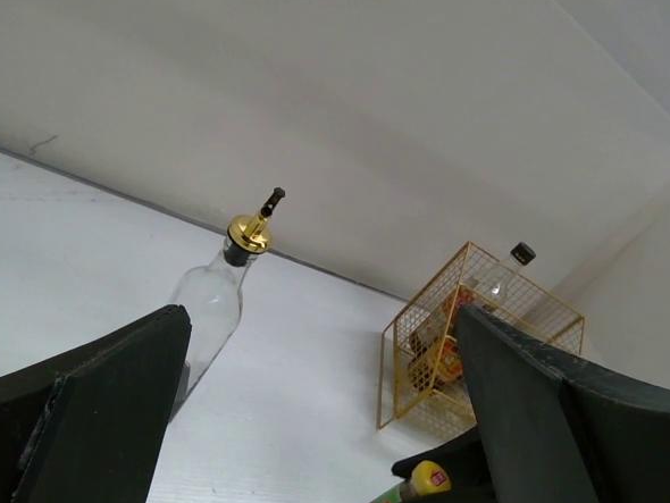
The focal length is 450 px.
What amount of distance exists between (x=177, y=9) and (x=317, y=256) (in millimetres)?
458

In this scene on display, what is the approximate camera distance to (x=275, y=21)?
58.6cm

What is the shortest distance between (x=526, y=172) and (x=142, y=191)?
0.66 meters

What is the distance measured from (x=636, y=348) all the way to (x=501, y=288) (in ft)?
1.43

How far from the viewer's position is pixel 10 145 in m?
0.64

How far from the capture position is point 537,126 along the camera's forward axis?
750 millimetres

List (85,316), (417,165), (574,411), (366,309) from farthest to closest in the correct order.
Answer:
(366,309) → (417,165) → (85,316) → (574,411)

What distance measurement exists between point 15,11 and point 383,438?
2.354 ft

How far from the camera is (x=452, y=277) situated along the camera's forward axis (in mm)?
752

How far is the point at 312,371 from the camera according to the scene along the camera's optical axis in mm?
641

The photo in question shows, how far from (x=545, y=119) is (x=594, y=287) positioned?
1.532 ft

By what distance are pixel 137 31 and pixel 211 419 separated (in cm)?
48.9

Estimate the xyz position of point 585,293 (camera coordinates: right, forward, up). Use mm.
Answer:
(583, 1019, -98)

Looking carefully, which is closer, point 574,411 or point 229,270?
point 574,411

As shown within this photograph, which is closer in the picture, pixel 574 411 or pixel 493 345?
pixel 574 411

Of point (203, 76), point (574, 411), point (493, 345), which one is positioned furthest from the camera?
point (203, 76)

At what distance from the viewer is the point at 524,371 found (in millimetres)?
98

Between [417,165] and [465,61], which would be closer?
[465,61]

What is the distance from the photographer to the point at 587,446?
7.4 cm

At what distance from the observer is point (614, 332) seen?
929 millimetres

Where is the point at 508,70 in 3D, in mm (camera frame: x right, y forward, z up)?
(264, 679, 275)

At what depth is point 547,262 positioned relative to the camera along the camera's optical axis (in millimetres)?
976

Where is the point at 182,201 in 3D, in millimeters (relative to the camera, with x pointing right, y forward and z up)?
(-251, 734, 82)
